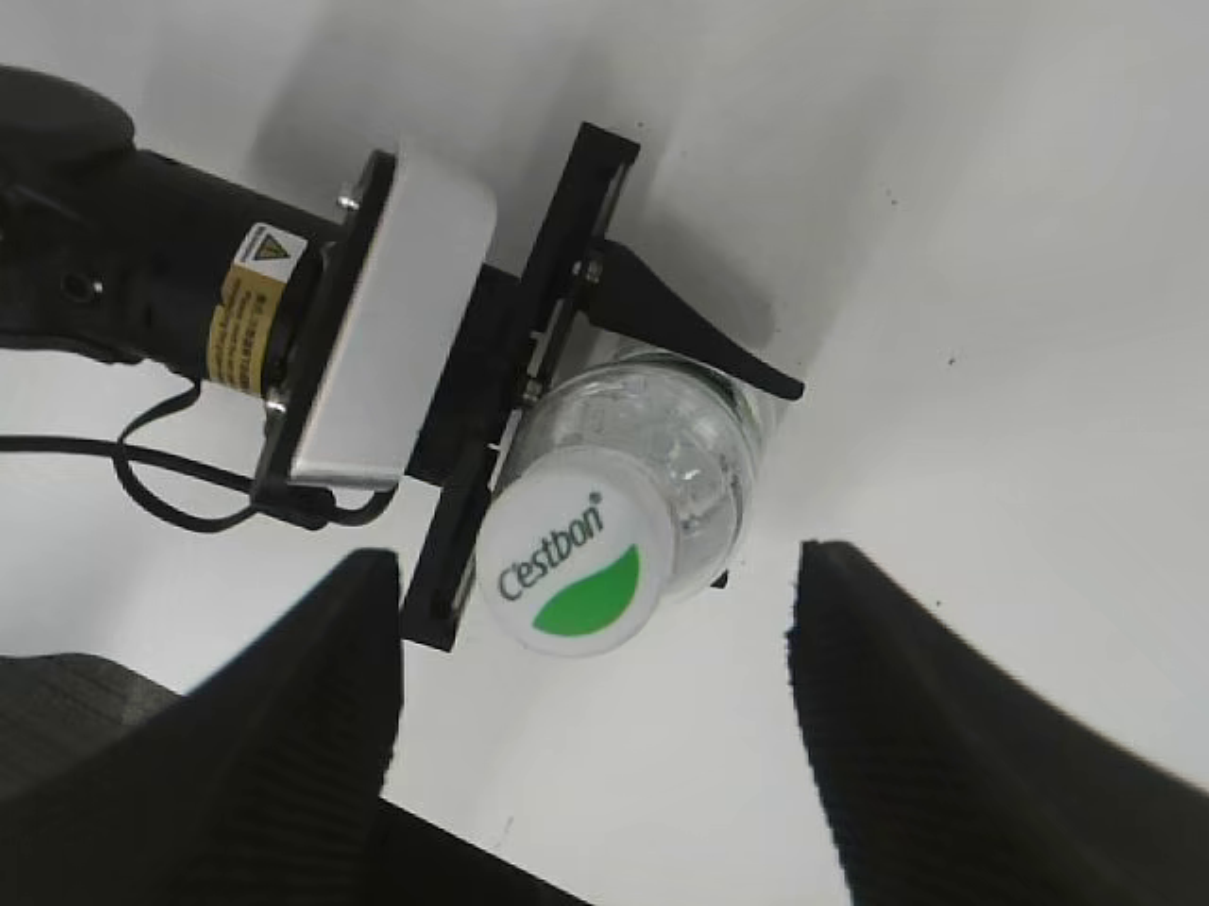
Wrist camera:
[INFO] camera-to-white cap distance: 14.4cm.
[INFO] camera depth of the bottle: 14.8cm.
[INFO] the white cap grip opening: 3.1cm.
